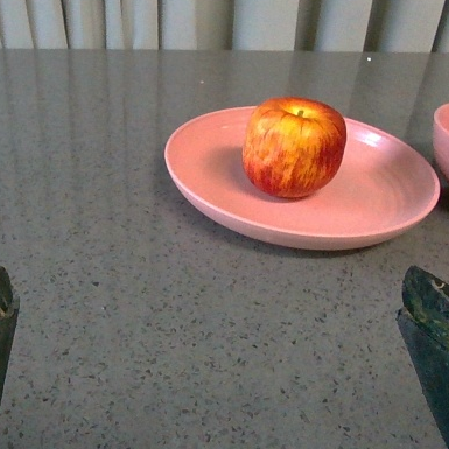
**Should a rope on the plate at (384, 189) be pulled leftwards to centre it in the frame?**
Yes.

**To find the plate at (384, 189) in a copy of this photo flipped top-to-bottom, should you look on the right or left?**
Right.

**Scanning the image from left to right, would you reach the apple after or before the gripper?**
After.

